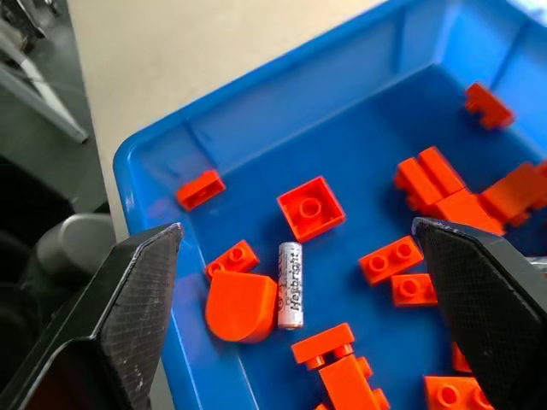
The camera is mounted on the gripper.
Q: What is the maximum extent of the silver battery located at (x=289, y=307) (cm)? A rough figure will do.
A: 5 centimeters
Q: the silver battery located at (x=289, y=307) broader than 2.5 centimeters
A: no
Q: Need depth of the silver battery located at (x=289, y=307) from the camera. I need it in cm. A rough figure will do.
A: 18 centimeters
